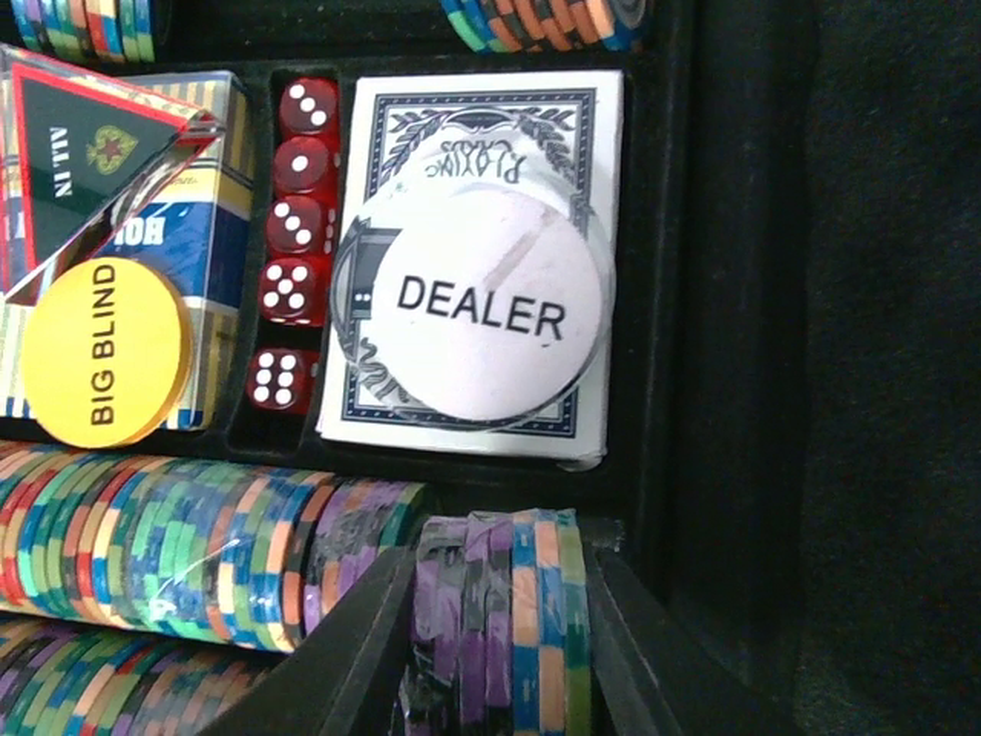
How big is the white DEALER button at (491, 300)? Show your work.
True size ≈ 4.7 cm
Edge pixels: (424, 402), (553, 208)
Apparent size = √((553 - 424)² + (402 - 208)²) = 233 px
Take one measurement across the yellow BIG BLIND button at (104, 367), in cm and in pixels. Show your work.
True size ≈ 4.6 cm
Edge pixels: (91, 447), (122, 259)
Apparent size = √((122 - 91)² + (447 - 259)²) = 191 px
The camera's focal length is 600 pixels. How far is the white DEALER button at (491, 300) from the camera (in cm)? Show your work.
Distance = focal length × true size / apparent size = 600 × 4.7 / 233 = 12.1 cm
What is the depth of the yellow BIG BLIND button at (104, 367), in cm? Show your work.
Distance = focal length × true size / apparent size = 600 × 4.6 / 191 = 14.5 cm
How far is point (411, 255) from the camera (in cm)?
12.5
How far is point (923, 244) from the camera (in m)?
0.11
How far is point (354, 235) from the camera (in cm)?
13.8
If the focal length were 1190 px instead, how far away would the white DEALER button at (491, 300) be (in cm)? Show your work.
Distance = focal length × true size / apparent size = 1190 × 4.7 / 233 = 24.0 cm
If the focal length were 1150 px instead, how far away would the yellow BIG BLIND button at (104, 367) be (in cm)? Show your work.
Distance = focal length × true size / apparent size = 1150 × 4.6 / 191 = 27.7 cm
